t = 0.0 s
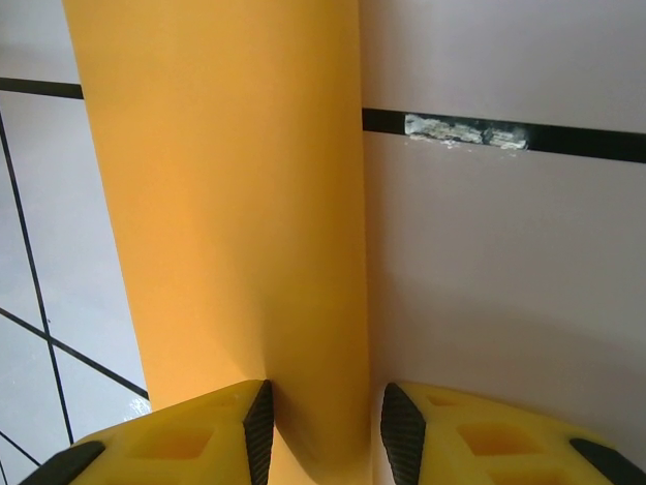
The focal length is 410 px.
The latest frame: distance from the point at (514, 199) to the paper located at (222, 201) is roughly 6 cm
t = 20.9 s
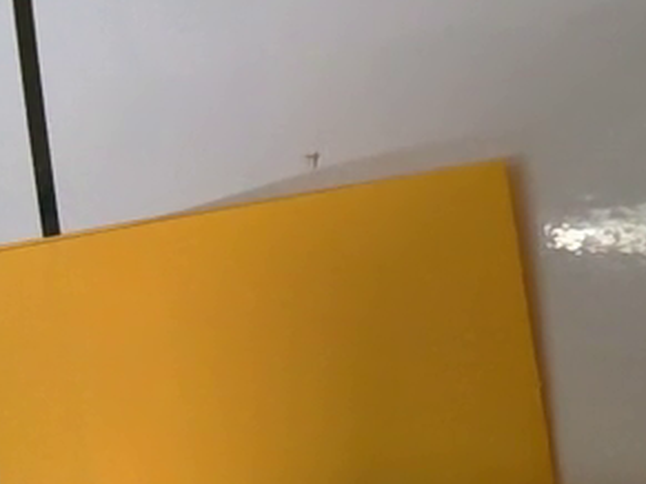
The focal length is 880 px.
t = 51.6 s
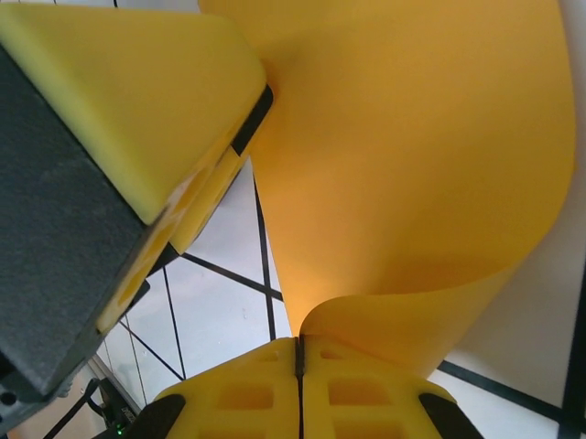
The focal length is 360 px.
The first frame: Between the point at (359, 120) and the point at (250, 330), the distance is 5 cm.
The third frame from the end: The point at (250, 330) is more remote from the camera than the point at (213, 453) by 3 cm.
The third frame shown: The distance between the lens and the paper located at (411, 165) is 9 cm.
